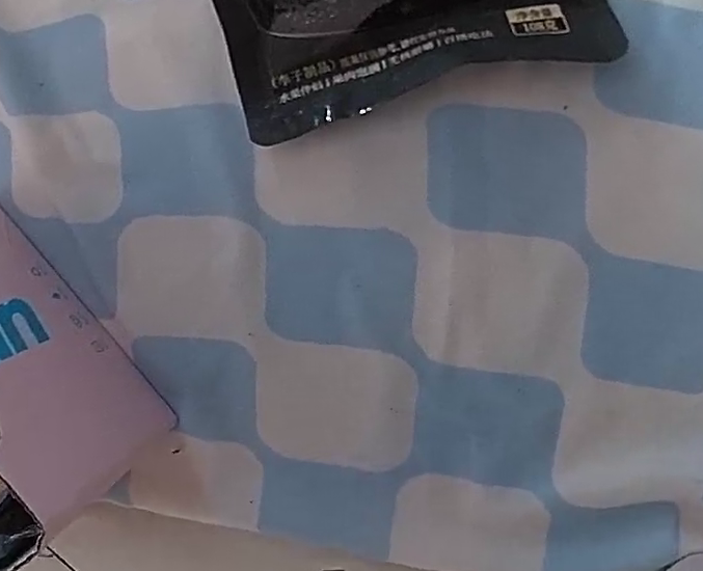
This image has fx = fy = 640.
Q1. Compare the depth of the spot at (x=176, y=354) and the spot at (x=221, y=9); which is closer to the camera?
(A) the spot at (x=221, y=9)
(B) the spot at (x=176, y=354)
A1. A

Q2. Compare the depth of the spot at (x=2, y=396) and the spot at (x=427, y=302); which is closer to the camera?
(A) the spot at (x=427, y=302)
(B) the spot at (x=2, y=396)
A2. B

Q3. Checking: how far is the spot at (x=22, y=103) from my camera right now?
(A) 44.2 centimetres
(B) 70.1 centimetres
(C) 27.8 centimetres
(D) 17.5 centimetres
A3. C

Q4. Depth reading at the spot at (x=267, y=123)?
(A) 24.9 centimetres
(B) 13.7 centimetres
A4. A

Q5. Please verify whether the lens is less than 50 centimetres from the spot at (x=539, y=440).
(A) No
(B) Yes
A5. B

Q6. In three-dimensional space, how far apart are the spot at (x=176, y=354) and the spot at (x=427, y=302)?
(A) 11.7 centimetres
(B) 6.8 centimetres
A6. A

